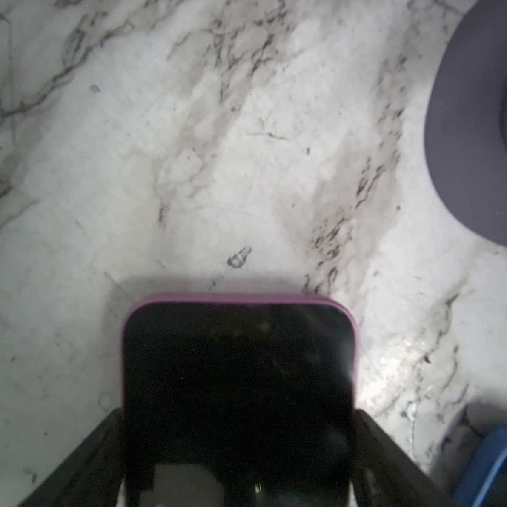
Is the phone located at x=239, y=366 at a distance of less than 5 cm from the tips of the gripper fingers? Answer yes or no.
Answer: Yes.
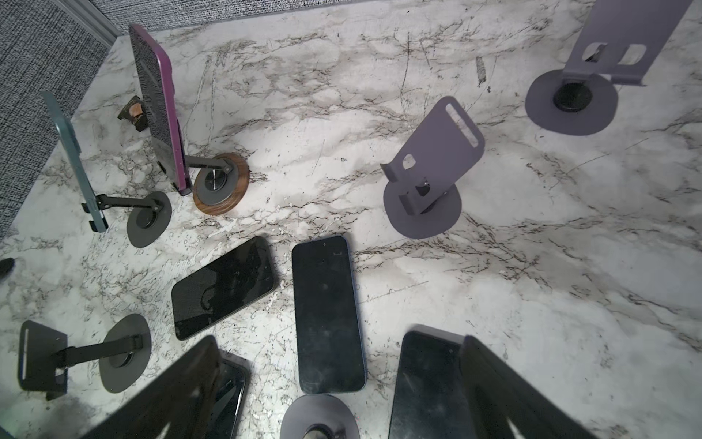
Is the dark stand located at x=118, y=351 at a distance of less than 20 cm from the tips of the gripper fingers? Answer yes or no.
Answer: No.
